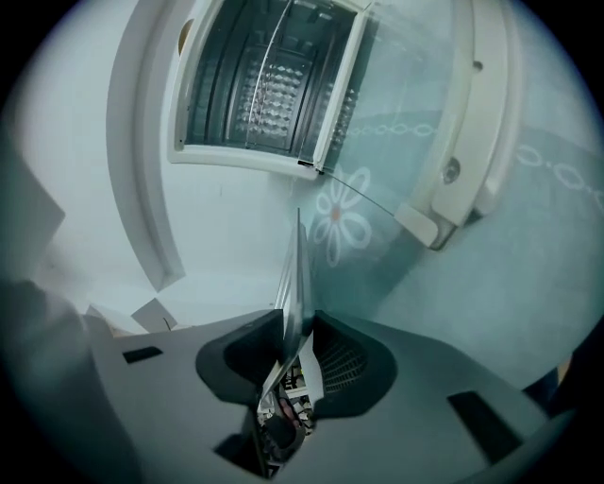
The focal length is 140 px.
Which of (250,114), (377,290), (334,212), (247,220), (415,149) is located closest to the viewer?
(415,149)

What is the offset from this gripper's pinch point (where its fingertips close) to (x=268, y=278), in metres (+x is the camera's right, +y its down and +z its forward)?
(-0.219, 0.201, 0.839)

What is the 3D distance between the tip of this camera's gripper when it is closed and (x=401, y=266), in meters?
0.10

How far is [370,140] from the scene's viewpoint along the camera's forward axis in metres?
0.14

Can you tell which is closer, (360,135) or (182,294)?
(360,135)

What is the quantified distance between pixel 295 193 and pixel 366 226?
1.035 ft

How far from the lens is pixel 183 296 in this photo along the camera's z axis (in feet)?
2.15

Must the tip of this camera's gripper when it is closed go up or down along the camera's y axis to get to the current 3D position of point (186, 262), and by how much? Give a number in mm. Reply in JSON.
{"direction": "down", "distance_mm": 70}

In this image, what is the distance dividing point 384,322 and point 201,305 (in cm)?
91.2

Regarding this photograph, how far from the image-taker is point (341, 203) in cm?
19.9

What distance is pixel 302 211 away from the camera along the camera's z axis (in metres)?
0.36

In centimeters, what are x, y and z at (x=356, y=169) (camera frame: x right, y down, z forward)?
(7.1, -9.3, 16.7)

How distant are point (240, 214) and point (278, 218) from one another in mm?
183

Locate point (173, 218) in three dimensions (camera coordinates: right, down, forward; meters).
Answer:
(-0.606, -0.106, 0.536)

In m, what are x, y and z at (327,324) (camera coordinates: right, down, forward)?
(0.016, 0.053, 0.083)

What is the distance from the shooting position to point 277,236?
2.451ft

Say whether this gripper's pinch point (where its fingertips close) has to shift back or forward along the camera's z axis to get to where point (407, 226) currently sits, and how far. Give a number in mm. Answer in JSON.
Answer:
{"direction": "back", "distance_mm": 47}

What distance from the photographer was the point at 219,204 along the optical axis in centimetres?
56.7

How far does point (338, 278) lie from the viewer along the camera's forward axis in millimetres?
195

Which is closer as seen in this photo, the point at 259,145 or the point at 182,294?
the point at 259,145

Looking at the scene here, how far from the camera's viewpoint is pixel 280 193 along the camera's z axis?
60.3 cm

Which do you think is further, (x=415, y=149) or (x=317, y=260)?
(x=317, y=260)

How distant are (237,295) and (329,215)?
0.80 metres

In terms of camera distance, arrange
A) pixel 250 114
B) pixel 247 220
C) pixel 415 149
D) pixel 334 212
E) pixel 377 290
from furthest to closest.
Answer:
1. pixel 247 220
2. pixel 250 114
3. pixel 334 212
4. pixel 377 290
5. pixel 415 149

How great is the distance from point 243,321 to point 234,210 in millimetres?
620

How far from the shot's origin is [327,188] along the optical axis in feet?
0.78

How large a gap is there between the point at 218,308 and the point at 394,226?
0.93 meters
